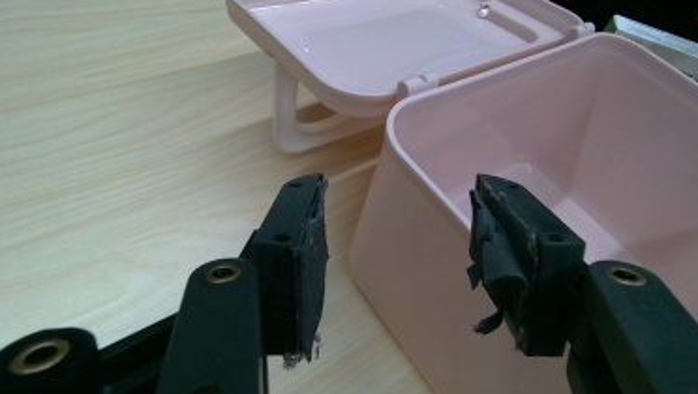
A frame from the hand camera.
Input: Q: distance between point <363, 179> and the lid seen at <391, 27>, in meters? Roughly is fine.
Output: 0.11 m
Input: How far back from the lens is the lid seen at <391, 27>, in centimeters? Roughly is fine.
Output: 29 cm
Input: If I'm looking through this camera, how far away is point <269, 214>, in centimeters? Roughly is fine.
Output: 9 cm
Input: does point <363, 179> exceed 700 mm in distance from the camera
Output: No
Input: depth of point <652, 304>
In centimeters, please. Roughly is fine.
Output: 6 cm
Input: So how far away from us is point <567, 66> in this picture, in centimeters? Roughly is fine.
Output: 26 cm
